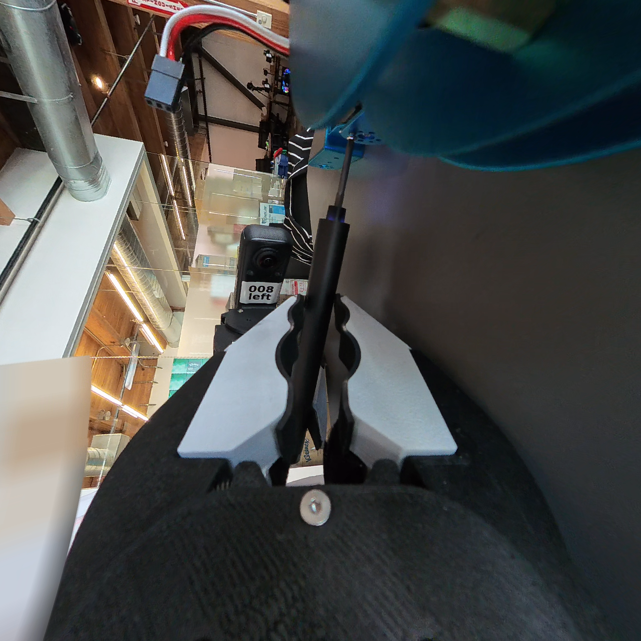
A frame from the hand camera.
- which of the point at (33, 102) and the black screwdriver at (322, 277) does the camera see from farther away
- I think the point at (33, 102).
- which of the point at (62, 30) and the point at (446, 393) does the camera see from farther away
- I think the point at (62, 30).
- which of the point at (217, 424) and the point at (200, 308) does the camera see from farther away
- I think the point at (200, 308).
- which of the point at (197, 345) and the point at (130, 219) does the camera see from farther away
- I think the point at (130, 219).
